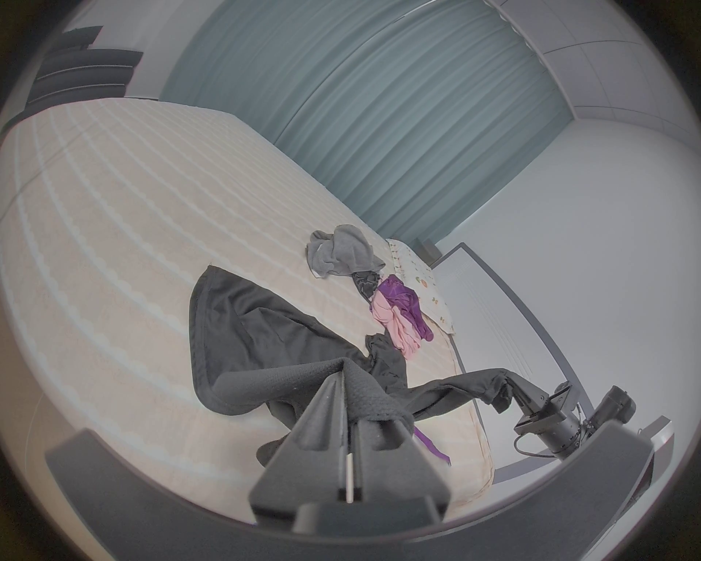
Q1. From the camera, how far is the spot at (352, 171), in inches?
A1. 56.1

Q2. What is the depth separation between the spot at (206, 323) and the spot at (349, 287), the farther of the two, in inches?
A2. 14.3

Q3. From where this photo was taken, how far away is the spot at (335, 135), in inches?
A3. 49.9

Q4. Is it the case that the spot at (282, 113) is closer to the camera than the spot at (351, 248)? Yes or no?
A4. No.

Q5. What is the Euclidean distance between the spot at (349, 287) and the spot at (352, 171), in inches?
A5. 49.0

